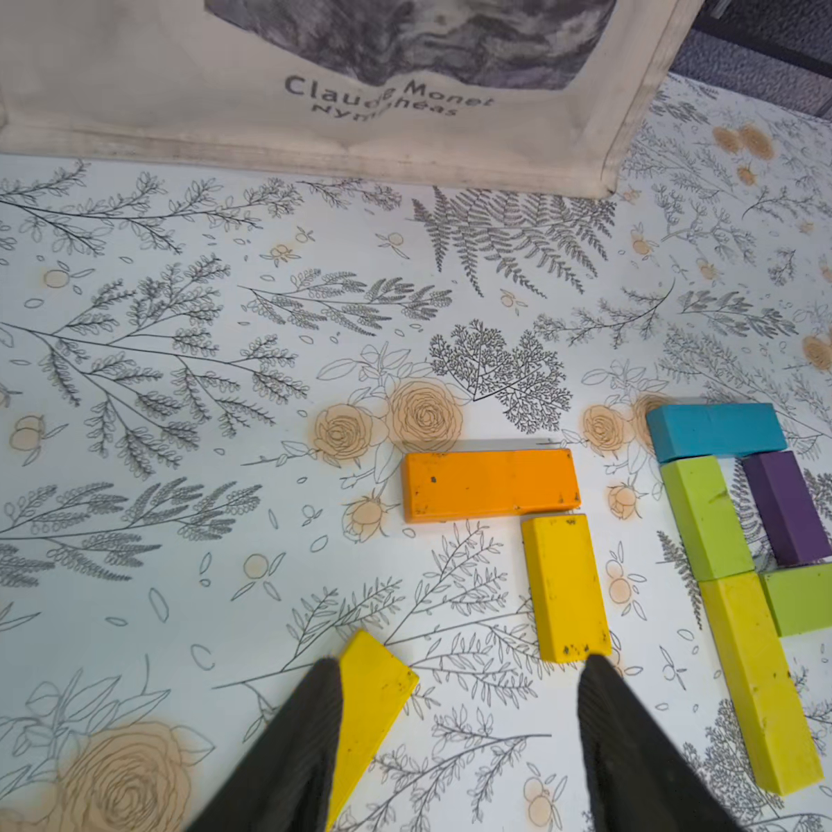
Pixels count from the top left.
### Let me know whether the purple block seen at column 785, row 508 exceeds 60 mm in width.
no

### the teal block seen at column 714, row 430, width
about 31 mm

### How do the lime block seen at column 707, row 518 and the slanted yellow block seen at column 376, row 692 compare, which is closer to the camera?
the slanted yellow block

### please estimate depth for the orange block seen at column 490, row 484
about 221 mm

